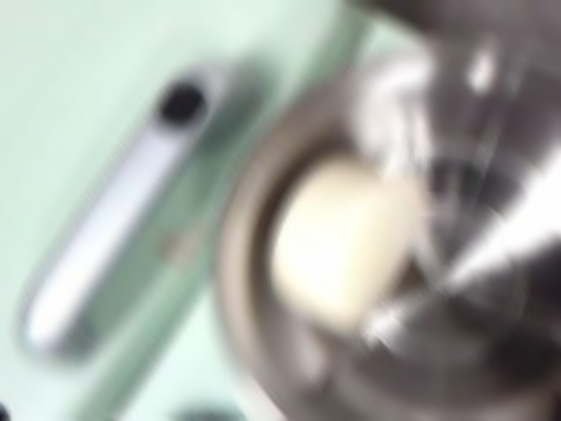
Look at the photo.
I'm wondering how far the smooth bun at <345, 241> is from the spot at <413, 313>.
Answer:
47mm.
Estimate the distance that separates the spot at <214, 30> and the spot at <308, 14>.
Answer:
39mm.
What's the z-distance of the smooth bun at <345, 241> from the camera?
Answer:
256mm.
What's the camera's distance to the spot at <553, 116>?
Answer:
256mm.
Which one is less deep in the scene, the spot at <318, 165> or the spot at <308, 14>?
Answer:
The spot at <318, 165>.
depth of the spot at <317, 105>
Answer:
256mm.
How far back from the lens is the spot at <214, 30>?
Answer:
321mm.
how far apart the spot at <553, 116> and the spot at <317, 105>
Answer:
76mm.
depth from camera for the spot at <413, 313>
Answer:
283mm.
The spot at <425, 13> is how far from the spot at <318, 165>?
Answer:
173mm.
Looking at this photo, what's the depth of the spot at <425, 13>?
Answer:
407mm.
